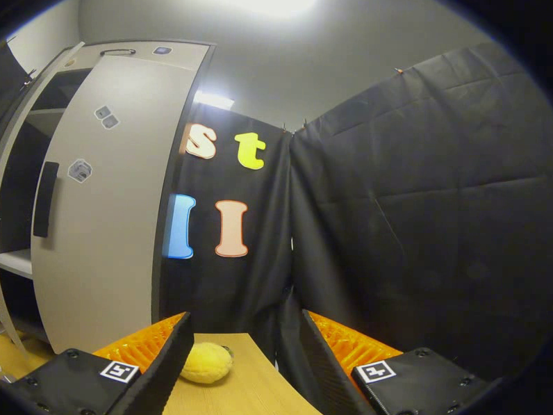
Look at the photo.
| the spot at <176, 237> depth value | 809 mm |
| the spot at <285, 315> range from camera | 1036 mm |
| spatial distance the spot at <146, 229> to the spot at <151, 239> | 23 mm |
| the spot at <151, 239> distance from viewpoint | 365 mm |
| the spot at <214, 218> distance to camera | 990 mm |
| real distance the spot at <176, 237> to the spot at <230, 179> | 435 mm |
